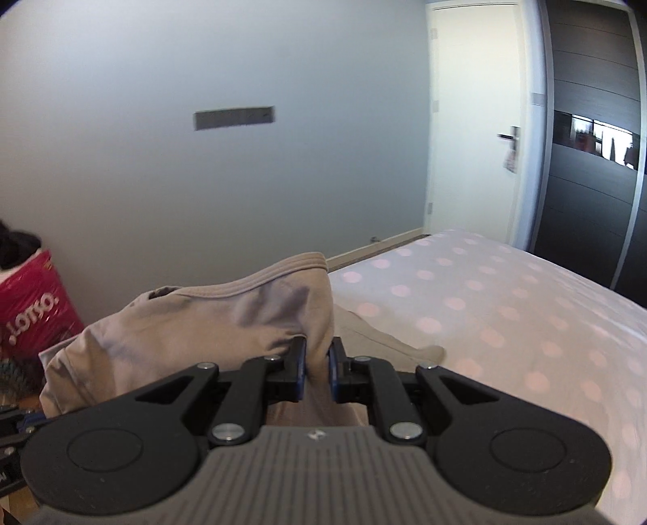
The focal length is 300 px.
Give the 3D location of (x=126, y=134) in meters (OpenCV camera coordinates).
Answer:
(-0.909, -0.653, 1.122)

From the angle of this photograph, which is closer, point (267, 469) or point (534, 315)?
point (267, 469)

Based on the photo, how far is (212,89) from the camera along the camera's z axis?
50.11 inches

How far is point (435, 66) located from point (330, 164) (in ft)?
4.678

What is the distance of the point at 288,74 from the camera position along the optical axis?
4.797 feet

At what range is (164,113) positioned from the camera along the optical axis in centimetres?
119.0

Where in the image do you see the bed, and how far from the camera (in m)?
[506,315], 0.787 m

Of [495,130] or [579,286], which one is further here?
[495,130]

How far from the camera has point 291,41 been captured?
1372 millimetres

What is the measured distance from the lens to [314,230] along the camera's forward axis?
2.025 metres

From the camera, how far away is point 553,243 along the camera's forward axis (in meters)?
1.774

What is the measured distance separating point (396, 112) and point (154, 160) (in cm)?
172.1

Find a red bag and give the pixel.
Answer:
(34,307)

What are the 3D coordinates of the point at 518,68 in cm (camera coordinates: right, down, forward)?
(146.4, -148.7, 147.7)

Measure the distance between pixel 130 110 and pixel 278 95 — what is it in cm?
81.3

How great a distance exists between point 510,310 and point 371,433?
0.955m

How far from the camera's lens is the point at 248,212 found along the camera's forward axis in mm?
1693

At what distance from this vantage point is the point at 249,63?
4.310ft

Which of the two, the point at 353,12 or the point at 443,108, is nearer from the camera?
the point at 353,12
